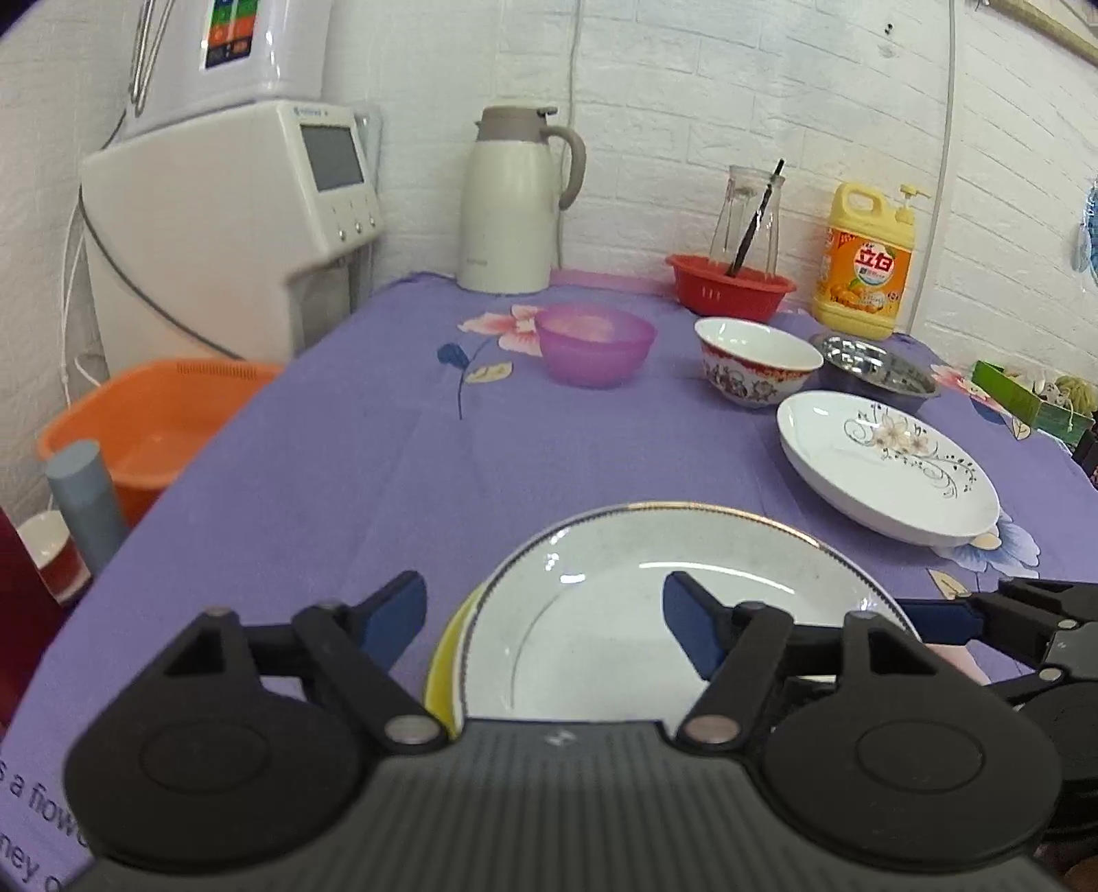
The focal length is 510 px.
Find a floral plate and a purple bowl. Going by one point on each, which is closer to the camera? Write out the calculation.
Floral plate: at (886, 467), depth ~ 33.3 cm
Purple bowl: at (594, 344), depth ~ 37.5 cm
Comparison: 33.3 < 37.5
Closer: floral plate
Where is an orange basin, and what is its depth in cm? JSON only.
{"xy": [158, 426], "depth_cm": 57.3}
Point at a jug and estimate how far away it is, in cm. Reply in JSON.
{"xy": [515, 206], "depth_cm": 59.1}
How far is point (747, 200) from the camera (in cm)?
55.6
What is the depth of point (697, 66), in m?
0.588
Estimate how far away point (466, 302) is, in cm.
59.4
